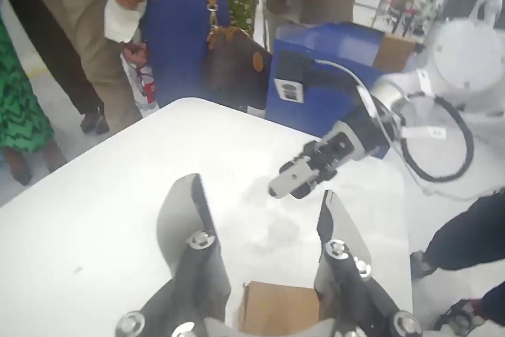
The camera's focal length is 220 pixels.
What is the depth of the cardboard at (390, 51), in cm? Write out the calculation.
True size ~ 8.0 cm
Edge pixels: (379, 47), (408, 59)
Apparent size = sqrt((408 - 379)**2 + (59 - 47)**2) = 31 px
Depth = focal length * true size / apparent size = 220 * 8.0 / 31 = 56.8 cm
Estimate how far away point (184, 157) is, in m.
0.426
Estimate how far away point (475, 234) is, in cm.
71.8
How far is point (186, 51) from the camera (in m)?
0.576
